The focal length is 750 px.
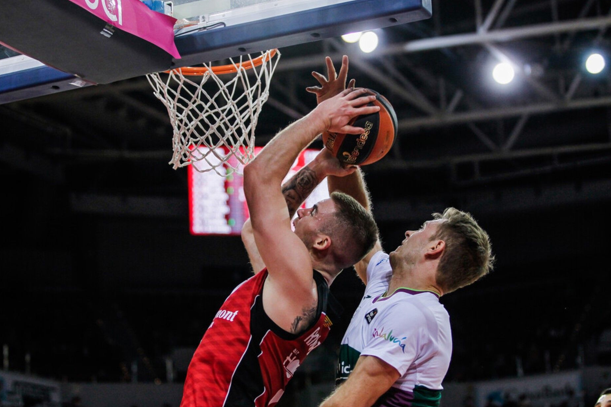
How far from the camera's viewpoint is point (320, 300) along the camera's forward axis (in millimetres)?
2724

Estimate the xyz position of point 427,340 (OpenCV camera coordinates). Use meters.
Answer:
(0.42, 0.48, 2.60)

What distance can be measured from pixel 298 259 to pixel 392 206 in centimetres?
1438

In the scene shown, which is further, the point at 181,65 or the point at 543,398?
the point at 543,398

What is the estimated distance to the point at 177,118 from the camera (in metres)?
3.69

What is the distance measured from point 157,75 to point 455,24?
822 centimetres

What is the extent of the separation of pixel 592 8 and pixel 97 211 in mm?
9903

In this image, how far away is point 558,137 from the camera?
14.8 meters

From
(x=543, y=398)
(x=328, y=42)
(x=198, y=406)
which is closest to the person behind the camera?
(x=198, y=406)

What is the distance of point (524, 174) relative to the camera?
51.1 ft

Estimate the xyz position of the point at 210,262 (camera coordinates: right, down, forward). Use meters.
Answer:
(-2.32, 1.44, 18.23)

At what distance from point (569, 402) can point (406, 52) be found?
20.3 feet

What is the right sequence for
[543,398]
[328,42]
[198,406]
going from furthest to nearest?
[543,398] → [328,42] → [198,406]

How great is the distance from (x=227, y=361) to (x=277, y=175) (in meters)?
0.70

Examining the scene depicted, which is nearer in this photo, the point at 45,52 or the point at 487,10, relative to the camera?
the point at 45,52

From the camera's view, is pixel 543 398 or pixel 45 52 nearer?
pixel 45 52

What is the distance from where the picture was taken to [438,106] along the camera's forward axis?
1386 centimetres

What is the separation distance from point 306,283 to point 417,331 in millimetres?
417

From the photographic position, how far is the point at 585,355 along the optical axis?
1394cm

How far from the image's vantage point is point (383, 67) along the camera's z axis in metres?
12.0

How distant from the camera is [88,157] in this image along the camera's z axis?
47.2ft

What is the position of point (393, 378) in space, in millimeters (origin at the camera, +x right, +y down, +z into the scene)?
(293, 584, 2492)

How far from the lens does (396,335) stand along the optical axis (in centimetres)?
253
